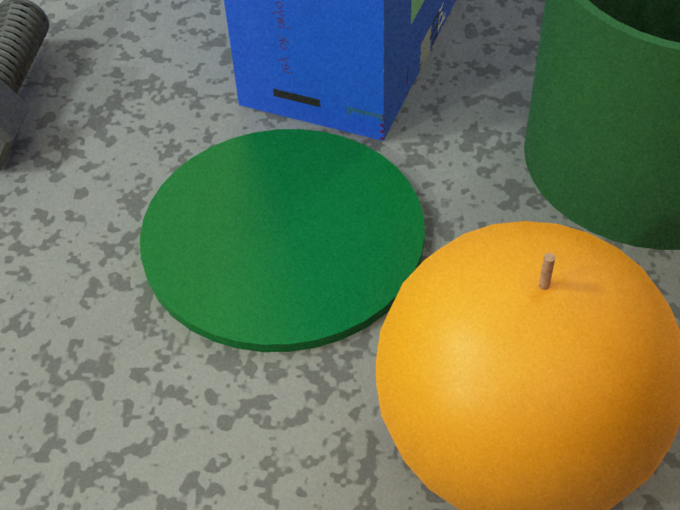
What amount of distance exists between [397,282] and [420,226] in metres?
0.024

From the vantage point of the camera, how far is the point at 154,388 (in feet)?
1.001

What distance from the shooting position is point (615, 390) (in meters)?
0.228

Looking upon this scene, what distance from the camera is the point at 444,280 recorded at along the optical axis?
24.5 centimetres

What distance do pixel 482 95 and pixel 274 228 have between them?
0.099m

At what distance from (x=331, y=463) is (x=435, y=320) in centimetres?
6.9

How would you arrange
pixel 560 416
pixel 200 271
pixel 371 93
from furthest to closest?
1. pixel 371 93
2. pixel 200 271
3. pixel 560 416

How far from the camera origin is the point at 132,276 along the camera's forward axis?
332 millimetres

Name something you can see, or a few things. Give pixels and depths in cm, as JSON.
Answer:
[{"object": "coaster", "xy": [281, 240], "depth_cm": 33.5}]

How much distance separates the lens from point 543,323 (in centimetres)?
23.0

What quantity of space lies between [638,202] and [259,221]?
0.120m

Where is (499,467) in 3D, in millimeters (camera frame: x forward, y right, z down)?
(231, 35, 47)

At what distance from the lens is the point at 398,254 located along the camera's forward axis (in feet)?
1.081

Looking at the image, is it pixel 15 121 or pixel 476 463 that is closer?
pixel 476 463

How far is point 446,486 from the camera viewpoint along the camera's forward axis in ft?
0.804

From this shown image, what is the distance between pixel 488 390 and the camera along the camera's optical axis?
0.749ft

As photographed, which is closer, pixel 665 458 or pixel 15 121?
pixel 665 458

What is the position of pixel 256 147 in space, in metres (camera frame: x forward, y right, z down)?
(0.362, -0.029, -0.037)
